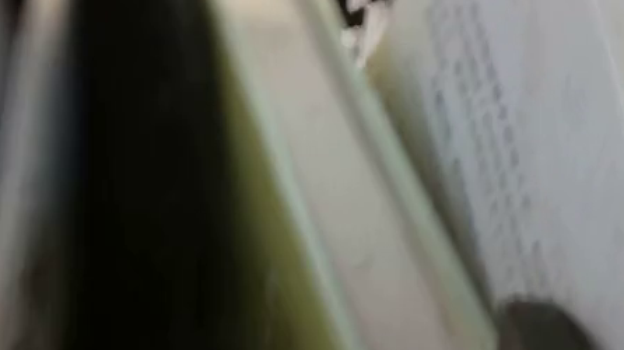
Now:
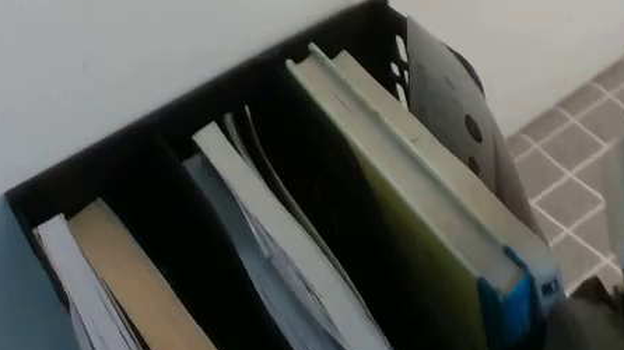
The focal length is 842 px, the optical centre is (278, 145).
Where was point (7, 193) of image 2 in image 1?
out of view
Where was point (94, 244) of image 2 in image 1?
out of view
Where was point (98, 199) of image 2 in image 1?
out of view
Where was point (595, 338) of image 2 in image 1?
on the gripper
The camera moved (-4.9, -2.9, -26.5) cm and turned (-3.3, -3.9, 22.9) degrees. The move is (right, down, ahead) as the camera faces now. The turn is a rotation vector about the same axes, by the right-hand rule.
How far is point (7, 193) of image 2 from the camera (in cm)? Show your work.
Same point in image 1: out of view, so can't triangulate
Depth by eye ≈ 45.4 cm
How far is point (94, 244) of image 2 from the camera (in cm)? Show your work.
Same point in image 1: out of view, so can't triangulate
Depth by eye ≈ 43.5 cm
